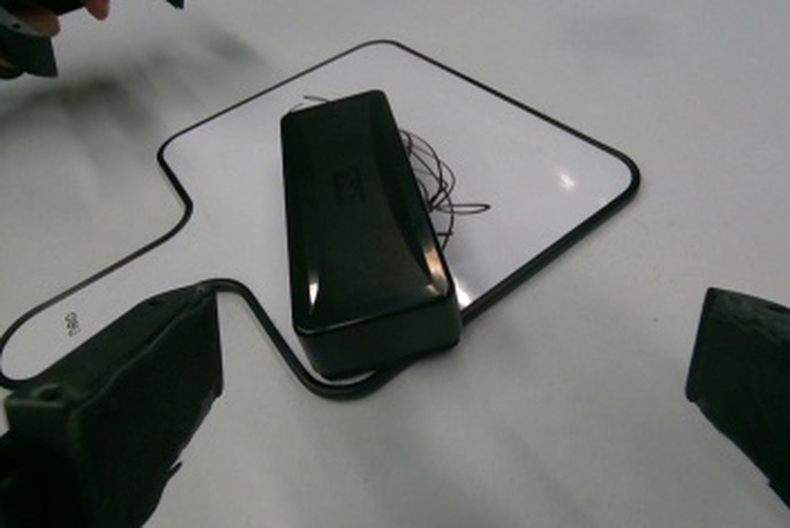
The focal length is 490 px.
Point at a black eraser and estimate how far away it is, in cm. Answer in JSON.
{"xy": [375, 308], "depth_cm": 14.2}
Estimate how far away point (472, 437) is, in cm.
14.6
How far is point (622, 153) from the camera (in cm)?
21.2
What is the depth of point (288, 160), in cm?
19.8
